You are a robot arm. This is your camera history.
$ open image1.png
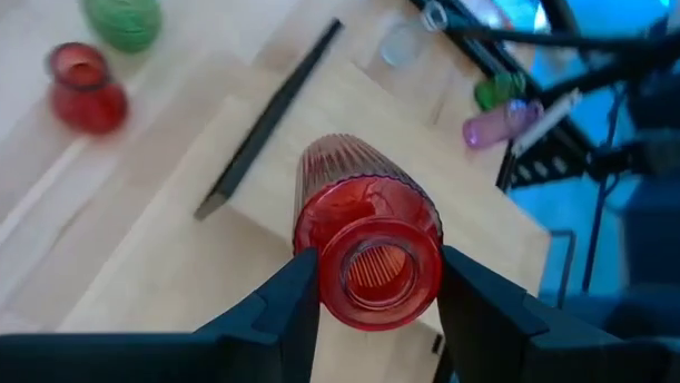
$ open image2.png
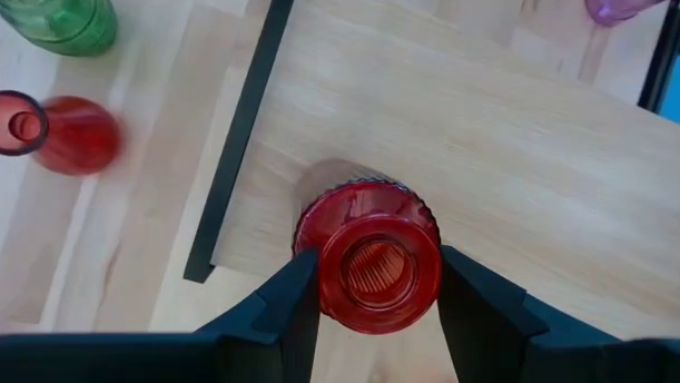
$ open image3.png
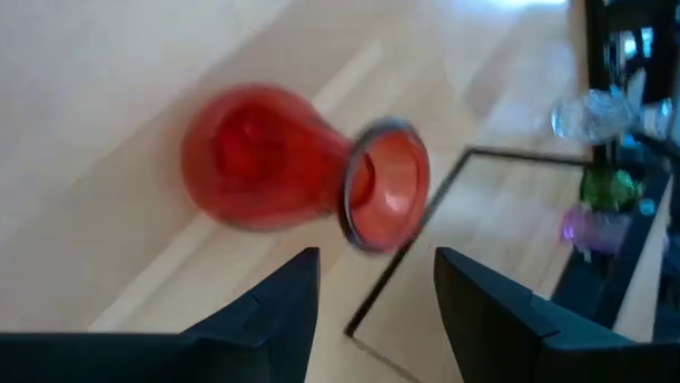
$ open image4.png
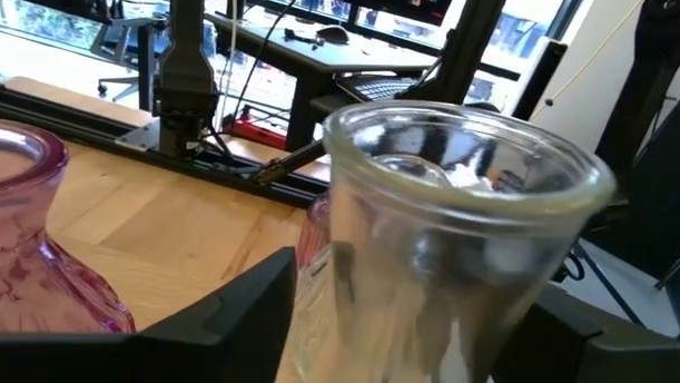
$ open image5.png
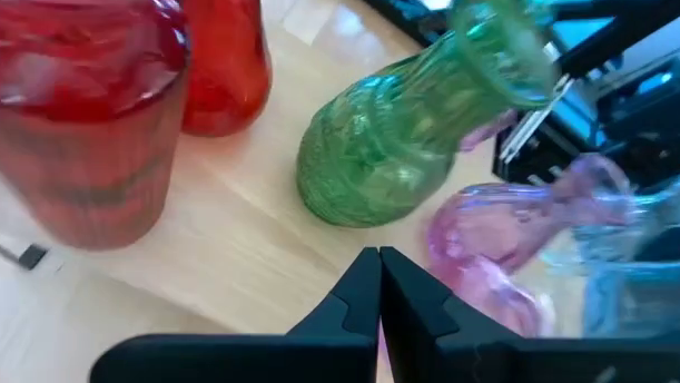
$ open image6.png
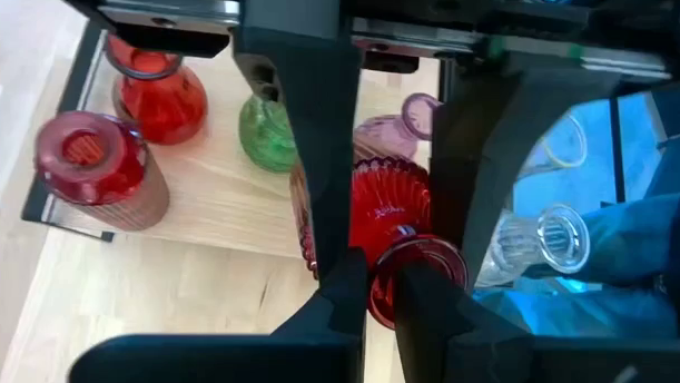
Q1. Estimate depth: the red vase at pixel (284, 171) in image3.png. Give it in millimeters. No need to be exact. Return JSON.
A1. {"estimate_mm": 138}

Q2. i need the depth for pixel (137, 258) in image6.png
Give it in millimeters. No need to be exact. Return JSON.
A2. {"estimate_mm": 409}

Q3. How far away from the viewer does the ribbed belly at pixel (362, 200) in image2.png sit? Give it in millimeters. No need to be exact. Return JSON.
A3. {"estimate_mm": 106}

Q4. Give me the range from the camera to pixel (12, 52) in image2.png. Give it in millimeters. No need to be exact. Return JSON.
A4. {"estimate_mm": 327}

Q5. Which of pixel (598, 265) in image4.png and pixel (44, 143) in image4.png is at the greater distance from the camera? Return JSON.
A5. {"estimate": "pixel (598, 265) in image4.png"}

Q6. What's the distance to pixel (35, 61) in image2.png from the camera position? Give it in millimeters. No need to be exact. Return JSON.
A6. {"estimate_mm": 330}

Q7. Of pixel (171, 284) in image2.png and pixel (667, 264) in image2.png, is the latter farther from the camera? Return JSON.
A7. {"estimate": false}

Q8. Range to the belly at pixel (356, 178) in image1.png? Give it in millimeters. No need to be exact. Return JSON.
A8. {"estimate_mm": 104}

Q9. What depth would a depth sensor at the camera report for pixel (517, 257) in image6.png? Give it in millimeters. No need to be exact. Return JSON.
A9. {"estimate_mm": 286}

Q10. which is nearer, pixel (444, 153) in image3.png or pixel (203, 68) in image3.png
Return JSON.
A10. {"estimate": "pixel (203, 68) in image3.png"}

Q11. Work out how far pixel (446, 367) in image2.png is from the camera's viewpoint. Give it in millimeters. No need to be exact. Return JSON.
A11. {"estimate_mm": 408}

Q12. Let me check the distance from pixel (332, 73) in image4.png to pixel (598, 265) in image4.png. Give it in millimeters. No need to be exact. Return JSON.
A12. {"estimate_mm": 2567}

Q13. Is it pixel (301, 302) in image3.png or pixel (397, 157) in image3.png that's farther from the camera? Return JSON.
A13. {"estimate": "pixel (397, 157) in image3.png"}

